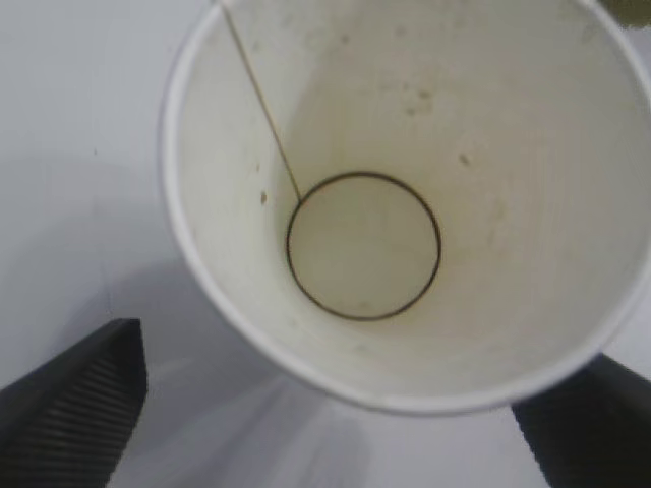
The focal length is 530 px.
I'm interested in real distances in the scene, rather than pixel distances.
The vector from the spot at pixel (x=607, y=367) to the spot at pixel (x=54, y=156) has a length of 24.0 cm.
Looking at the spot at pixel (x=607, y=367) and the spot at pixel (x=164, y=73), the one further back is the spot at pixel (x=164, y=73).
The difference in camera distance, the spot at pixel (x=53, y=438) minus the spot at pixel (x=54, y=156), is -16.0 cm.
